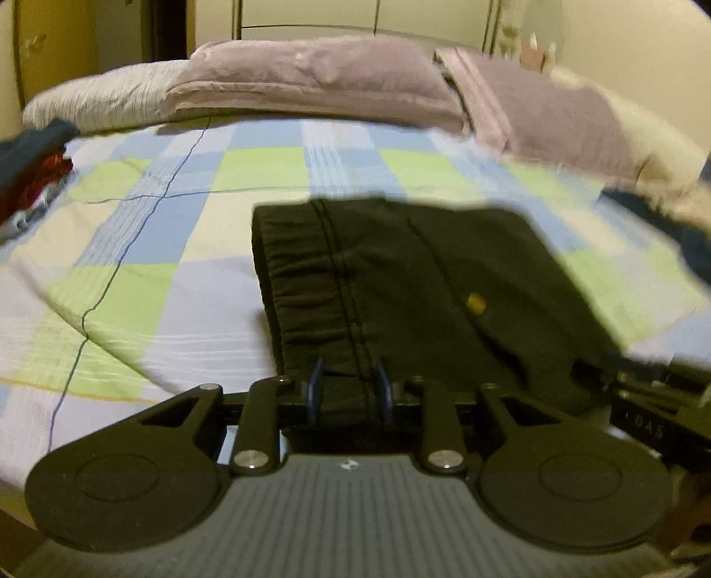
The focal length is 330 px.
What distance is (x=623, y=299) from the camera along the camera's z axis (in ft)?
1.080

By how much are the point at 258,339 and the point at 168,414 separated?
174 millimetres

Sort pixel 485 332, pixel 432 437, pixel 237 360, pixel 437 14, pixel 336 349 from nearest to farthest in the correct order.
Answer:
pixel 432 437, pixel 336 349, pixel 485 332, pixel 237 360, pixel 437 14

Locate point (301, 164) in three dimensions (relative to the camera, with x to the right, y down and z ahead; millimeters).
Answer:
(-78, -194, 512)

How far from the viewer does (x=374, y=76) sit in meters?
0.651

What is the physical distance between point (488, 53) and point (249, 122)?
2047 millimetres

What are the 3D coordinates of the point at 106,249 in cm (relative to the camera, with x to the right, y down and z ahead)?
(-28.0, -4.1, 30.8)

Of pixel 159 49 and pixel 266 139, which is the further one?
pixel 159 49

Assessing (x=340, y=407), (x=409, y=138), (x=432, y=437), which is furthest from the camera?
(x=409, y=138)

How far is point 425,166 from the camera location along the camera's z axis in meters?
0.561

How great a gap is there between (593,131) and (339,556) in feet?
3.846

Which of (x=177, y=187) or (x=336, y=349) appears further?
(x=177, y=187)

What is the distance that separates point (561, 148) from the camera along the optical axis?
704 millimetres

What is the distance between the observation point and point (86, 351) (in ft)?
0.680

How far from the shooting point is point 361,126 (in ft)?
2.244

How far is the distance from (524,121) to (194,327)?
2.800 ft

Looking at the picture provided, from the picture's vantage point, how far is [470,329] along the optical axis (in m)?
0.185

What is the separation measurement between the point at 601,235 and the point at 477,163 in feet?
0.946

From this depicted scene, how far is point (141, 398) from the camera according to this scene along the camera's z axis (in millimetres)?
190

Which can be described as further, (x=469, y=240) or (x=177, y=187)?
(x=177, y=187)

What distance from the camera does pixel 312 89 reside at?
63.7 cm

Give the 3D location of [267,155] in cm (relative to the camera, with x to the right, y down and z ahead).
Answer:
(-14.1, -22.2, 53.1)

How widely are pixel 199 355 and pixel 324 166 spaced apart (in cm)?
37.8
